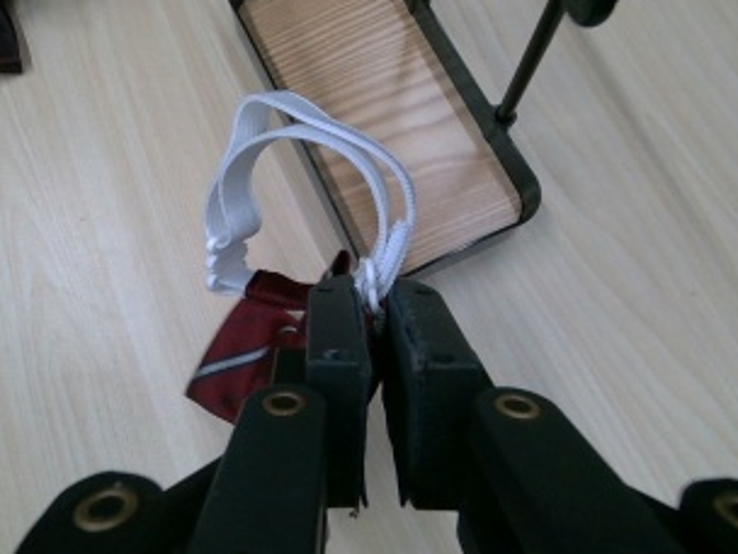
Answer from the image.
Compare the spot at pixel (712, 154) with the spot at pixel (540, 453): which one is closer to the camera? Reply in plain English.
Of the spot at pixel (712, 154) and the spot at pixel (540, 453), the one in front from the camera's view is the spot at pixel (540, 453).
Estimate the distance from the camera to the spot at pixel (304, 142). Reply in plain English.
Measured from the camera, the spot at pixel (304, 142) is 26.7 cm away.
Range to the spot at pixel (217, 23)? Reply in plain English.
The picture puts the spot at pixel (217, 23) at a depth of 31.0 cm.
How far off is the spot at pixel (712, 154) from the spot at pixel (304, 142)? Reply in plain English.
The distance of the spot at pixel (304, 142) from the spot at pixel (712, 154) is about 23.0 cm.
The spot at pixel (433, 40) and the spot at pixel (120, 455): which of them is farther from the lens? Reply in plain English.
Ranking the spot at pixel (433, 40) and the spot at pixel (120, 455) by depth, the farther comes out as the spot at pixel (433, 40).
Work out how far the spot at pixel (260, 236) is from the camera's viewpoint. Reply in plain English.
Looking through the camera, the spot at pixel (260, 236) is about 28.1 cm away.
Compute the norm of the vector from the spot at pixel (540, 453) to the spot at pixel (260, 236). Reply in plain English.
The Euclidean distance from the spot at pixel (540, 453) to the spot at pixel (260, 236) measures 23.5 cm.
